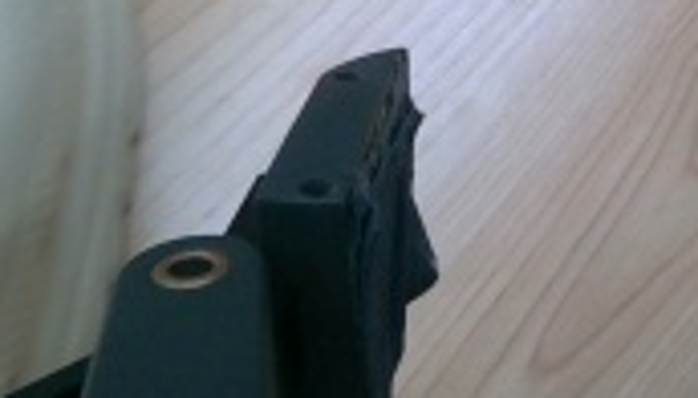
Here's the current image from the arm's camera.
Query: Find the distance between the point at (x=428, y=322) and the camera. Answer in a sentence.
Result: From where the picture was taken, the point at (x=428, y=322) is about 18.6 cm away.
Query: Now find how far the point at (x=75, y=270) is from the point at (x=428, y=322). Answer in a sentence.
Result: The straight-line distance between the point at (x=428, y=322) and the point at (x=75, y=270) is 7.0 cm.
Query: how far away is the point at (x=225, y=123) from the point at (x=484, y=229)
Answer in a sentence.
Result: A straight line from the point at (x=484, y=229) to the point at (x=225, y=123) would be 6.1 cm long.
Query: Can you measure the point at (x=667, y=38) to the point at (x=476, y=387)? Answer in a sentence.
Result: The distance from the point at (x=667, y=38) to the point at (x=476, y=387) is 9.5 cm.
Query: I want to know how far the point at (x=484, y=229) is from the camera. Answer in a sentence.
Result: The point at (x=484, y=229) lies at roughly 19.1 cm from the camera.
